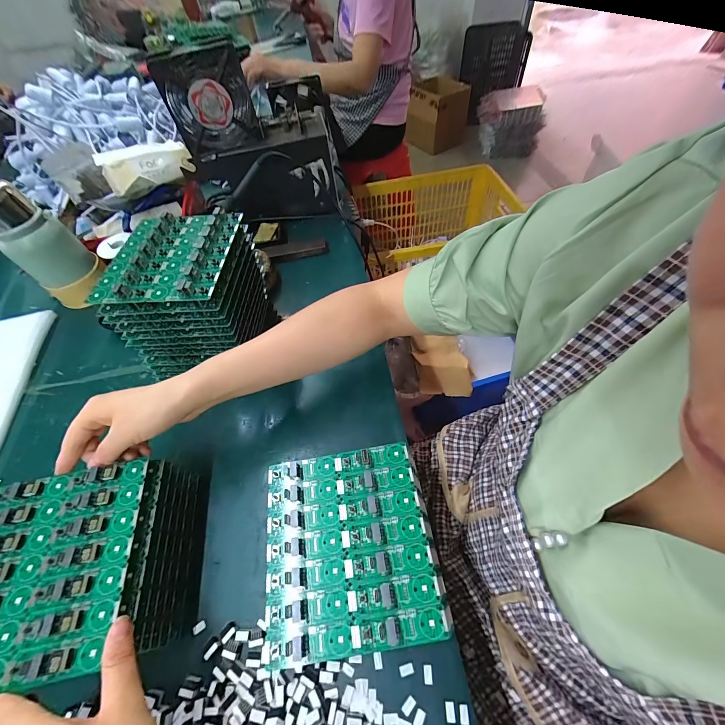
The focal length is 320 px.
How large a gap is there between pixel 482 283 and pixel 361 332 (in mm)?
134

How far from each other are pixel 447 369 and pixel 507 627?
2.023 ft

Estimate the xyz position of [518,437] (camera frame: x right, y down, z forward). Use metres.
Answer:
(0.131, 0.063, 0.268)

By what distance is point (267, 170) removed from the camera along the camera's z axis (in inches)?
21.42

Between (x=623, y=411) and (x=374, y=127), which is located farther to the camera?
(x=374, y=127)

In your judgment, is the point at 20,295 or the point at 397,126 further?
the point at 397,126

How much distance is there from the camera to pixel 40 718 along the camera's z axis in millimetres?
191

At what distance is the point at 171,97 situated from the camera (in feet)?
1.47

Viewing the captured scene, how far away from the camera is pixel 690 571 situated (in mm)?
161

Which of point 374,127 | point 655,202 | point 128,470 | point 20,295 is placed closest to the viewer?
point 655,202

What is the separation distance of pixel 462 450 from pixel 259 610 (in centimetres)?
30.4

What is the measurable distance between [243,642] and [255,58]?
1151mm

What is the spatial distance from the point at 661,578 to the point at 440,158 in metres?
2.64

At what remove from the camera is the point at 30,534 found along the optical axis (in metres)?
0.27

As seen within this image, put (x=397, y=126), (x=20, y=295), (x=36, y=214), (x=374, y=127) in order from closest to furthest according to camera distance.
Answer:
(x=36, y=214), (x=20, y=295), (x=374, y=127), (x=397, y=126)

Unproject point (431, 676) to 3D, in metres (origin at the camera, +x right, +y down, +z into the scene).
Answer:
(0.056, 0.257, 0.261)

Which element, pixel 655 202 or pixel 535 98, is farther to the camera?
pixel 535 98

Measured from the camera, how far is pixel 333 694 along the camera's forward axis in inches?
10.26

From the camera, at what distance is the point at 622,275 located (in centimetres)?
18.8

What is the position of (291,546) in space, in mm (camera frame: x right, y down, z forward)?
(-60, 155, 268)

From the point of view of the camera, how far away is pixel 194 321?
0.35 metres

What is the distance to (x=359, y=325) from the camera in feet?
1.11

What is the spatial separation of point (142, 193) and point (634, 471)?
2.414 feet
